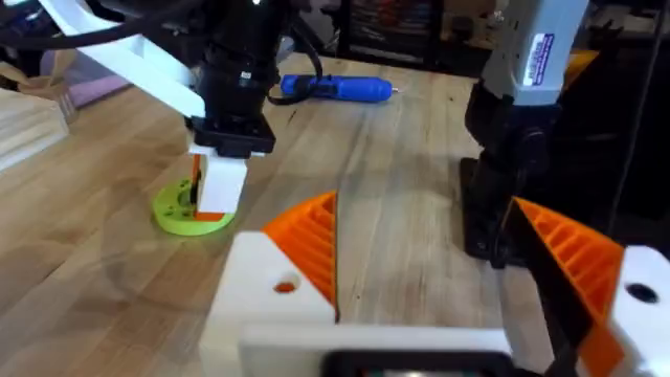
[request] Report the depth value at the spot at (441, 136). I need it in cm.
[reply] 62.9
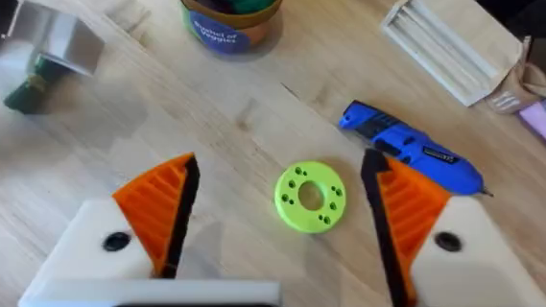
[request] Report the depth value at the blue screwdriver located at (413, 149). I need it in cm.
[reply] 45.1
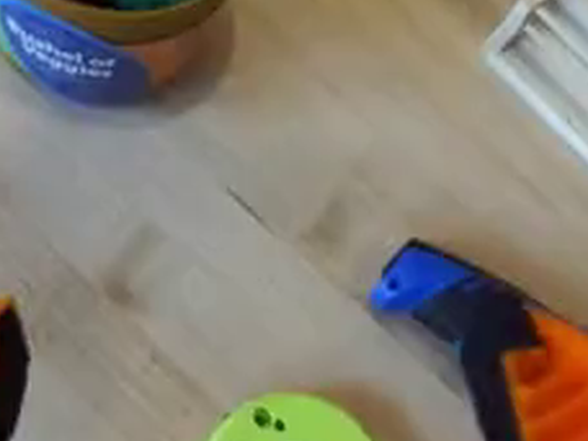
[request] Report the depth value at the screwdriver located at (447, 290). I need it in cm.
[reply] 48.0
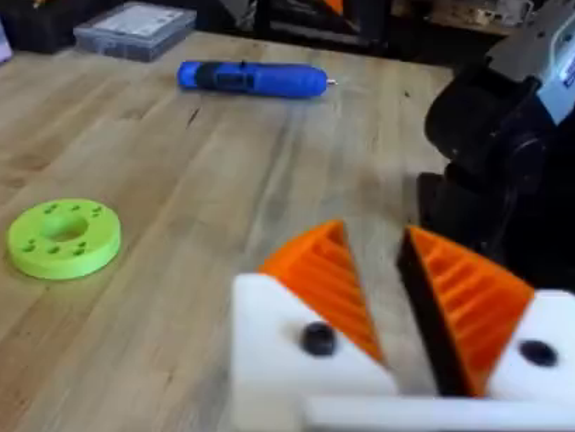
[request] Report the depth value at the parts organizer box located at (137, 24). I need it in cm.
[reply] 81.0
